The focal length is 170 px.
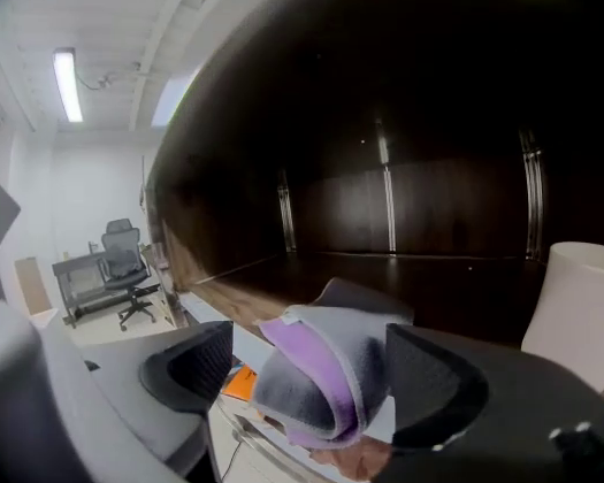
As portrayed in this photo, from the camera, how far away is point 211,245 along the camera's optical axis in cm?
45.0

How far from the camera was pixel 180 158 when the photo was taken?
0.230 metres

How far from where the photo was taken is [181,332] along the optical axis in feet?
0.206

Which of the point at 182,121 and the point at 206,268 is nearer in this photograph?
the point at 182,121

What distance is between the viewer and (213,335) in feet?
0.226

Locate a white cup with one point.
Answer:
(587, 308)

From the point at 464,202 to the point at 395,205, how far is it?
0.165m

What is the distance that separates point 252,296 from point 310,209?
0.371m

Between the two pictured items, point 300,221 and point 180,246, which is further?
point 300,221

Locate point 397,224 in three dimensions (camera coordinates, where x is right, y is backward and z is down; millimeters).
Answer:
(245, -409, -42)

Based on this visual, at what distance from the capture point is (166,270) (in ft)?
1.170

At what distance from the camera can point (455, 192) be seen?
1.000ft

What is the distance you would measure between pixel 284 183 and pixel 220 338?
1.985 ft

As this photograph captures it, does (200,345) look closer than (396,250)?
Yes

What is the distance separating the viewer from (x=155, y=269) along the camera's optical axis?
350 millimetres

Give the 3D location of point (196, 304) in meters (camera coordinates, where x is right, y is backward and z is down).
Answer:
(-0.194, -0.283, 0.116)

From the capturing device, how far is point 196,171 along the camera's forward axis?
0.322m

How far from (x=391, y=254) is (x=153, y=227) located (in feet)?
1.957
